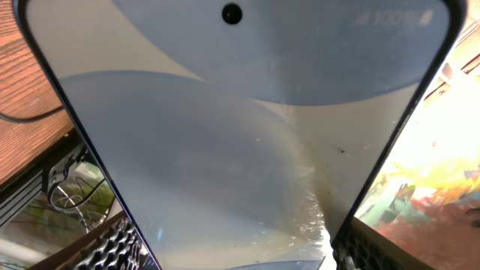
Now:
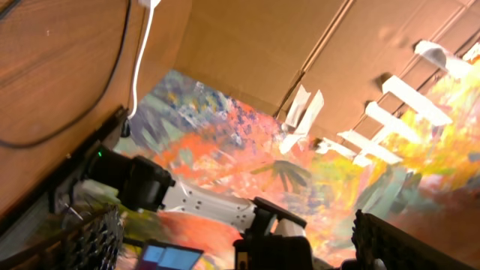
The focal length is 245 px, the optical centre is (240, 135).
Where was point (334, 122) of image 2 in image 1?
hidden
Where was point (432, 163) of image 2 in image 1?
[427, 176]
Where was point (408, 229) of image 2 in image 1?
[396, 238]
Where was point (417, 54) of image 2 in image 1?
hidden
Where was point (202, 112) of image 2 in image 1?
hidden
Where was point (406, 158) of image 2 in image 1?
[403, 169]
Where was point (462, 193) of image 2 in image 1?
[453, 207]
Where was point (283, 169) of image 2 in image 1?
hidden
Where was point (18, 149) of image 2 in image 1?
[17, 123]
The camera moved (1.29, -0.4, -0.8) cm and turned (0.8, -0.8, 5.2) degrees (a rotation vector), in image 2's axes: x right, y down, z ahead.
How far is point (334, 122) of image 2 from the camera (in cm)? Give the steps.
Same point in image 1: hidden, so can't triangulate
Depth by eye ≈ 99.6 cm
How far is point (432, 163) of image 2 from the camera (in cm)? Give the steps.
Same point in image 1: (427, 176)
Lens distortion: small
Without the rotation = (427, 176) rotated by (-0.8, 0.8, -5.2) degrees = (436, 162)
Shift in x = 436 − 432 = 4 px, too small to triangulate
Depth by eye ≈ 106.7 cm
